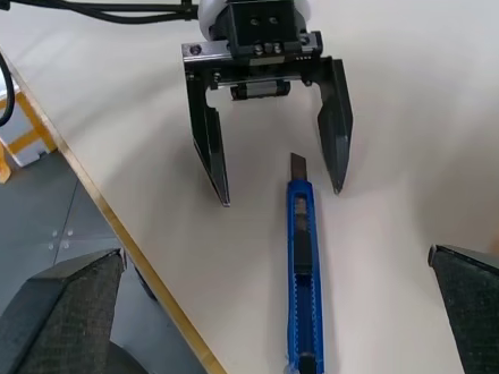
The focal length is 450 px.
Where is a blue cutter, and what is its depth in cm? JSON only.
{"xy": [305, 370], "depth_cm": 19.2}
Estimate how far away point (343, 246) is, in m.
0.231
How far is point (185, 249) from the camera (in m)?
0.242
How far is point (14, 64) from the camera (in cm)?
36.7
